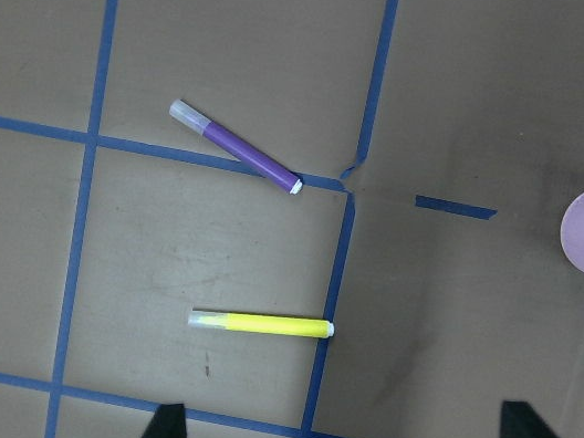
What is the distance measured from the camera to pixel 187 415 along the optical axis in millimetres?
490

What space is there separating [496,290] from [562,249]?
0.07 m

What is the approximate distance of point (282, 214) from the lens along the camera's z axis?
0.47m

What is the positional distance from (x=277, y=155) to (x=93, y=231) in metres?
0.18

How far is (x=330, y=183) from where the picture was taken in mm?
461

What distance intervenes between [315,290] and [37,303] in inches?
10.25

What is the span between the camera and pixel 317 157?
1.508 feet

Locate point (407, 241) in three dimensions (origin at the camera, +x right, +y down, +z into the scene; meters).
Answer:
(0.105, 0.021, 0.464)

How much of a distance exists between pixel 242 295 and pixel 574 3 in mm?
391

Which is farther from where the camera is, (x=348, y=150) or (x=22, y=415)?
(x=22, y=415)

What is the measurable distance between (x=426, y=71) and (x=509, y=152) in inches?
4.07

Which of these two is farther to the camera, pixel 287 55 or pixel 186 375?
pixel 186 375

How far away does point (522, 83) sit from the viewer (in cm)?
44.5

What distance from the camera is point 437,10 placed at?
0.44 m

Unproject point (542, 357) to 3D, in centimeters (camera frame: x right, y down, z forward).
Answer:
(23.4, 13.0, 46.9)

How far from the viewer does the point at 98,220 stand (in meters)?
0.47

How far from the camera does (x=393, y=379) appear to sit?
477 mm

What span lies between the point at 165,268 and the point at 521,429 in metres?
0.39

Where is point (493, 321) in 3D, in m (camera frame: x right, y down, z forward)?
(0.187, 0.095, 0.468)

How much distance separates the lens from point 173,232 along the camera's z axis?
47.2 cm
